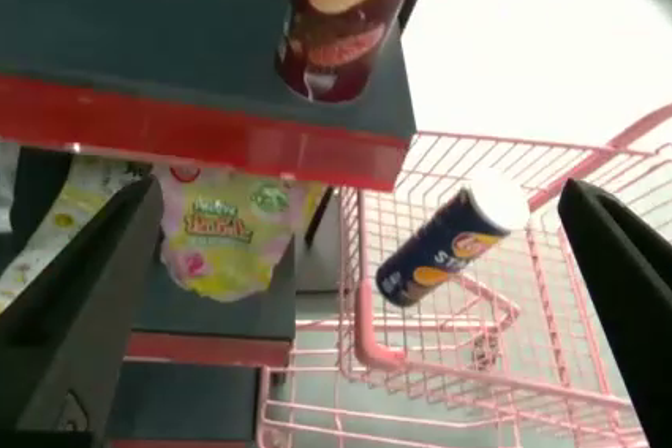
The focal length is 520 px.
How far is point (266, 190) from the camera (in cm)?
58.4
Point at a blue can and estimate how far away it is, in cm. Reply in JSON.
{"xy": [484, 212], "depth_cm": 50.0}
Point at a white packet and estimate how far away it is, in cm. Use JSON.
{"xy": [97, 174], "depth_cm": 72.6}
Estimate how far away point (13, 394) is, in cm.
6.8
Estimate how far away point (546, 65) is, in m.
2.287
